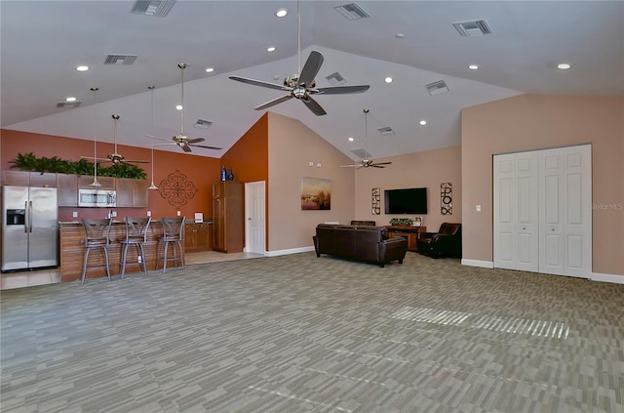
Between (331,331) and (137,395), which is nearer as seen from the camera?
(137,395)

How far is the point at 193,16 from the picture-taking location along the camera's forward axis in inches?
152

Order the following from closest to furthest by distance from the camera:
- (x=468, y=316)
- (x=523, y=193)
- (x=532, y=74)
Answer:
(x=468, y=316), (x=532, y=74), (x=523, y=193)

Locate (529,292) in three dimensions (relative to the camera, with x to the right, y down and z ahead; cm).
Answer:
(343, 135, 495)

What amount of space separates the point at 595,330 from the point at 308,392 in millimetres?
3259

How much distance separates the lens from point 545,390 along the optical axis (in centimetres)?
228

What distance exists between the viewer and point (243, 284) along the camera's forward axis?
18.0ft

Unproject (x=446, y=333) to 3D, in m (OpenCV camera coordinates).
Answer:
(1.41, 1.33, 3.30)

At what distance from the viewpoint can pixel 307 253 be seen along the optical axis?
9391 mm

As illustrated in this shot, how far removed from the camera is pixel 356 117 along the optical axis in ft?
29.5

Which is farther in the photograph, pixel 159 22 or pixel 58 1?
pixel 159 22

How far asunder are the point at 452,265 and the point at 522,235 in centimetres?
155

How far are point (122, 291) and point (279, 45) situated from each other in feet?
16.2

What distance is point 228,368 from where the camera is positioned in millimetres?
2586

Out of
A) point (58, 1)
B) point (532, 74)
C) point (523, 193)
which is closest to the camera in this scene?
point (58, 1)

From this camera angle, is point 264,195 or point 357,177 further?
point 357,177

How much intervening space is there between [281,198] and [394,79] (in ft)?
14.4

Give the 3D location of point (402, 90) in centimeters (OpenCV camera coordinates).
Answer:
(208, -268, 726)

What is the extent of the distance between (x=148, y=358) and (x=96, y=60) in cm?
413

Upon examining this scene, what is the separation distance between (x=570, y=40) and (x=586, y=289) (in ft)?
12.5

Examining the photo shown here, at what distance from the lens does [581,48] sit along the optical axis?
12.8 feet

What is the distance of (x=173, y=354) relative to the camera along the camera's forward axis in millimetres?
2836

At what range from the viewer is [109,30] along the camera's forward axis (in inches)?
147
